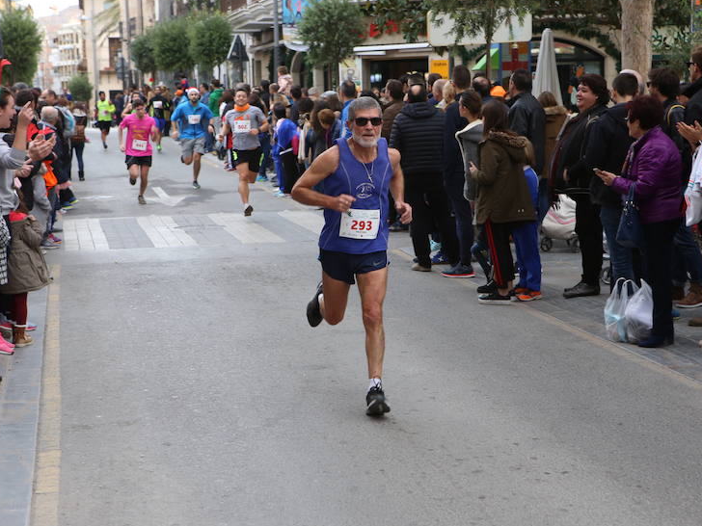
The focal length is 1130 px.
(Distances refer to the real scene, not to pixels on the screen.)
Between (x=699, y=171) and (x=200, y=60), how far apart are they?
4221 cm

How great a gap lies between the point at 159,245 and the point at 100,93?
27.6 meters

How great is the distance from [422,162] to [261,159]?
44.6ft

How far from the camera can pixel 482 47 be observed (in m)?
30.4

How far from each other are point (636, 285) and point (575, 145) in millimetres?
1324

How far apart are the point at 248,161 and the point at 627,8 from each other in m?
6.25

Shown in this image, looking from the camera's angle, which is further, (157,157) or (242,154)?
(157,157)

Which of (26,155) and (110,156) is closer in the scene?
(26,155)

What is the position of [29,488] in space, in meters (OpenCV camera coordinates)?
(-1.51, 1.06, 5.34)

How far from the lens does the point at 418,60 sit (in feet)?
117

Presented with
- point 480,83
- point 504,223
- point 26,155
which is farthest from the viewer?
point 480,83

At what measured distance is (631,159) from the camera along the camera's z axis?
8383 millimetres

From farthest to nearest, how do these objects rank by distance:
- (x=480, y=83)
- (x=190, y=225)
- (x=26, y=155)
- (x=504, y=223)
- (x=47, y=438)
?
1. (x=190, y=225)
2. (x=480, y=83)
3. (x=504, y=223)
4. (x=26, y=155)
5. (x=47, y=438)

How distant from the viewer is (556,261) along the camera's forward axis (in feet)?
41.1

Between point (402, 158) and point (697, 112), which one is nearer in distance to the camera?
point (697, 112)

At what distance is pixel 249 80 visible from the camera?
168ft

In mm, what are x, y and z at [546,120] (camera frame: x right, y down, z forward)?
(2138, -1557, 12393)

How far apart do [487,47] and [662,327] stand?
10.2 metres

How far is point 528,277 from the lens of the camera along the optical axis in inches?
406

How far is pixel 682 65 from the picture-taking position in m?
19.1

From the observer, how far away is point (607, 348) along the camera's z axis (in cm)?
835

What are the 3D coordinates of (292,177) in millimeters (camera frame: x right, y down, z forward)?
(-1087, -1591, 21121)

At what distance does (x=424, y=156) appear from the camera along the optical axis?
11.7 metres
